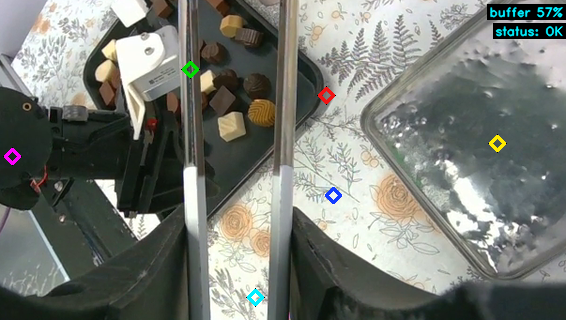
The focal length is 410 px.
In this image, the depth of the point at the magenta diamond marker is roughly 0.215m.
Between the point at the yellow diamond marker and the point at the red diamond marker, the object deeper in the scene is the point at the red diamond marker.
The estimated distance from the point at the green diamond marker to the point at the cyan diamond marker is 0.326m.
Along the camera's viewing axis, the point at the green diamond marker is 0.126m out.
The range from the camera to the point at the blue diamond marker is 0.393m.
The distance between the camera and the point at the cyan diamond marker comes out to 0.406m.
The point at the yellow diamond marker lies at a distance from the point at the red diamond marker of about 0.157m.
